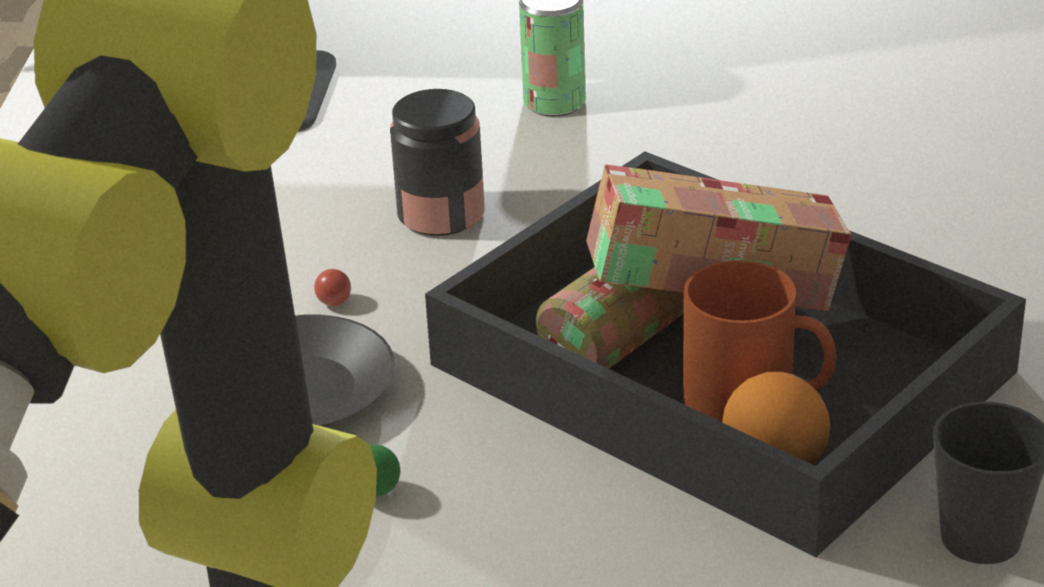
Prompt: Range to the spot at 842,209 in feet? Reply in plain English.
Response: The spot at 842,209 has a depth from the camera of 6.4 ft.

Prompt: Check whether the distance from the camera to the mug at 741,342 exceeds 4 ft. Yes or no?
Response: yes

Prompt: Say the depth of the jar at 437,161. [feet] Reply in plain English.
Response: Relative to the camera, the jar at 437,161 sits at a depth of 6.2 ft.

